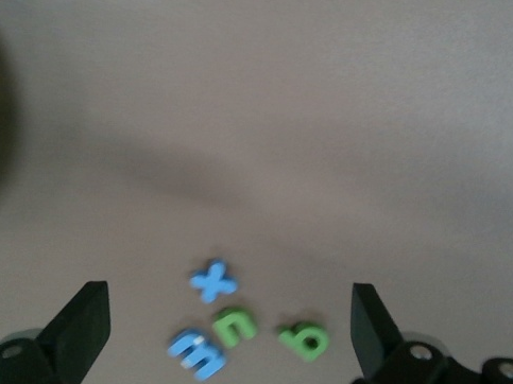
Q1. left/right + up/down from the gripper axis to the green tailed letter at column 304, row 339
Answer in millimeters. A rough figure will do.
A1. right 44 mm, down 83 mm

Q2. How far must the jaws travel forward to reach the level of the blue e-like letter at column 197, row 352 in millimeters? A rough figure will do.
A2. around 116 mm

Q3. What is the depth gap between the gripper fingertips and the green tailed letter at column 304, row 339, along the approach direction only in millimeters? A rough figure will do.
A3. around 120 mm

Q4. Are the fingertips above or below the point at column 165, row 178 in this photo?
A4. below

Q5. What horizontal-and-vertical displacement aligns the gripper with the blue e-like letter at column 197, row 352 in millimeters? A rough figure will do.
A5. left 31 mm, down 90 mm

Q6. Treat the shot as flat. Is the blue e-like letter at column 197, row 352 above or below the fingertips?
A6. below

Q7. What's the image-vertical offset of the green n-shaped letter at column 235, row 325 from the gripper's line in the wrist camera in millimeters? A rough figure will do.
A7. down 71 mm

